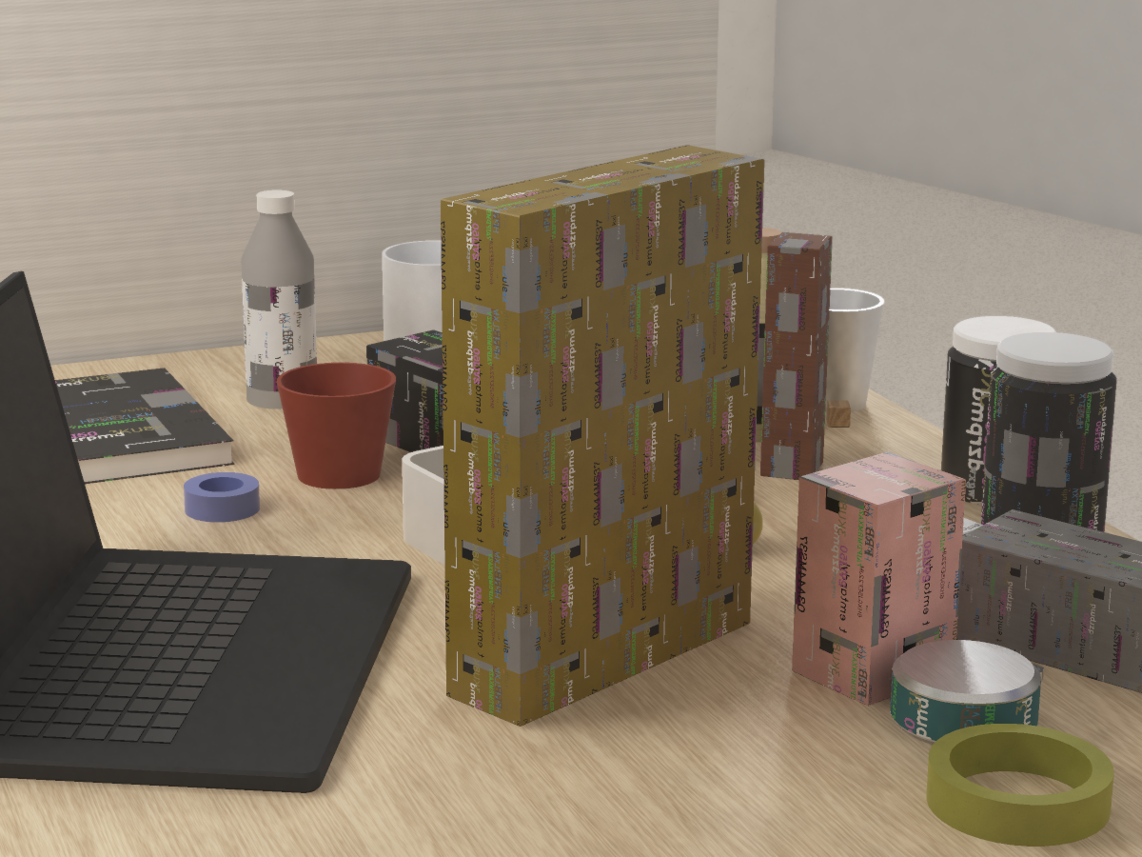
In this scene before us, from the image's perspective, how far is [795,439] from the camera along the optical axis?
1.773 metres

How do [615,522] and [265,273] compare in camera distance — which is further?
[265,273]

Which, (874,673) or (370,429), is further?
(370,429)

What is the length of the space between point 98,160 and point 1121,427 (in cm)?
244.2

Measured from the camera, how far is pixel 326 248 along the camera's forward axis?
2134mm

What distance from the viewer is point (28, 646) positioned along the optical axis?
145.0 cm

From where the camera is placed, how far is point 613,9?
217.3cm

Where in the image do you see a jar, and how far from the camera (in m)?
(1050,428), 1.581 m

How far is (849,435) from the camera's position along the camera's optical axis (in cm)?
188.5

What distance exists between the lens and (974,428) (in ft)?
5.620

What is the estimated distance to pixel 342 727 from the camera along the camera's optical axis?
135.3 cm

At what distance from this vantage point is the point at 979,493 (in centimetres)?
172.4

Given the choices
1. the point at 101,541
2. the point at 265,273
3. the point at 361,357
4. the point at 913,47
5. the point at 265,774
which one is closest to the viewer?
the point at 265,774

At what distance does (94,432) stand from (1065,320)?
125.51 inches

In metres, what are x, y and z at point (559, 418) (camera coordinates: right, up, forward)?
(-0.007, 0.006, 1.338)

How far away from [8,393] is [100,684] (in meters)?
0.211

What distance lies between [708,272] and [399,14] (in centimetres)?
77.5

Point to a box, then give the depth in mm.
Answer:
(796, 354), 1753 mm

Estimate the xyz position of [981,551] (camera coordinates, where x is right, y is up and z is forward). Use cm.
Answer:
(25.4, -7.6, 146.9)
